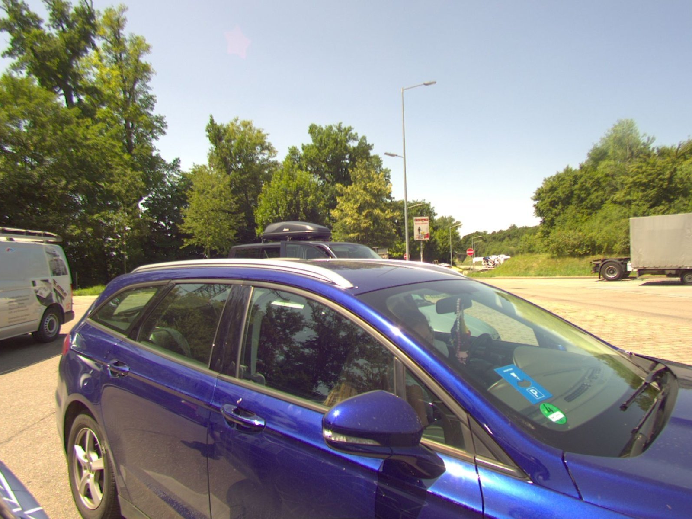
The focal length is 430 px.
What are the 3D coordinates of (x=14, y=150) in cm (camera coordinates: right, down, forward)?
(-2168, -690, 2785)

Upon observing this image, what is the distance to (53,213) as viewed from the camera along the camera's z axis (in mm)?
27215

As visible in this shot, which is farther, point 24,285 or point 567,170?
point 567,170

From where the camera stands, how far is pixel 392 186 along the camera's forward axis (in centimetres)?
2430

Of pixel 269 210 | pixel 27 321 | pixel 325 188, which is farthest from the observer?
pixel 325 188

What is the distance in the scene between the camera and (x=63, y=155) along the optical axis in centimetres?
2608

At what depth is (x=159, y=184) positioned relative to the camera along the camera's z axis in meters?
40.3

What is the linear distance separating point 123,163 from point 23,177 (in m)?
8.57

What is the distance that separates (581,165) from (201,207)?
42.2 metres

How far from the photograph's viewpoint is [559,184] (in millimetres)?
47277

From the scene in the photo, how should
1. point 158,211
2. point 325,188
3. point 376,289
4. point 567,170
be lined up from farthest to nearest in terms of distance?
point 325,188 → point 567,170 → point 158,211 → point 376,289

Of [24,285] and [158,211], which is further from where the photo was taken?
[158,211]

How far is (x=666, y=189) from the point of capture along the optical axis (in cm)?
3544

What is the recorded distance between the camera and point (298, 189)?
35.4 meters

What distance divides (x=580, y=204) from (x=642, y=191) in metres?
7.49

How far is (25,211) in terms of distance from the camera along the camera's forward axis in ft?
83.4

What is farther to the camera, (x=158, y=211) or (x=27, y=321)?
(x=158, y=211)

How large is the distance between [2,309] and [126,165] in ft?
90.7

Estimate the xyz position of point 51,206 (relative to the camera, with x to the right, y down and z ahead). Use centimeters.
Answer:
(-2033, -356, 2948)

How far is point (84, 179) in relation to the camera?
2568cm

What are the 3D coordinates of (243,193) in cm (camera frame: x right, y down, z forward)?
(-1089, -685, 4577)

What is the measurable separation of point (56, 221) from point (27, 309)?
65.8ft

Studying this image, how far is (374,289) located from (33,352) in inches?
298
